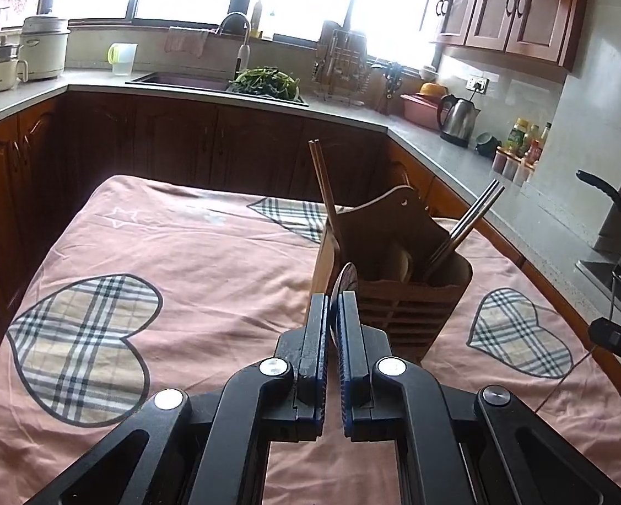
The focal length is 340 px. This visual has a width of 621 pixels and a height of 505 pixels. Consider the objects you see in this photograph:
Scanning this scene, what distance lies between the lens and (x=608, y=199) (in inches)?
25.46

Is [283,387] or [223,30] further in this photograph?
[223,30]

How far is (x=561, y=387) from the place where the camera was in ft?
1.129

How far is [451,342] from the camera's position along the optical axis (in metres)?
0.412

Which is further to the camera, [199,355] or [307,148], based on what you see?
[307,148]

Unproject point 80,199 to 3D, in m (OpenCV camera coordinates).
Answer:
(-1.082, -0.212, 1.315)

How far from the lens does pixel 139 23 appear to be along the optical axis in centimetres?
147.3

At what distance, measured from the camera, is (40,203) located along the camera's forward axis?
1048 mm

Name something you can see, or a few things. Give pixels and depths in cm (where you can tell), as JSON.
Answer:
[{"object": "wooden holder", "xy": [399, 288], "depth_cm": 30.6}, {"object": "spoon", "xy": [344, 285]}]

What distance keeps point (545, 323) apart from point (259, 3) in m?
1.854

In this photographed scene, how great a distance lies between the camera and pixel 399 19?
170.1cm

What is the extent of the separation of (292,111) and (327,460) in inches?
49.27

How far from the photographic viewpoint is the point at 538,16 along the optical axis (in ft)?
2.520

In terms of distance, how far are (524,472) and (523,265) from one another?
745 millimetres

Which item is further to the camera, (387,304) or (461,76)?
(461,76)

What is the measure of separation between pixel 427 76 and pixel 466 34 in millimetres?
648

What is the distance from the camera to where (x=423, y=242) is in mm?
351

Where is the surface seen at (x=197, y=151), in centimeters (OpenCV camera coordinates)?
(-47.0, -40.5, 130.3)
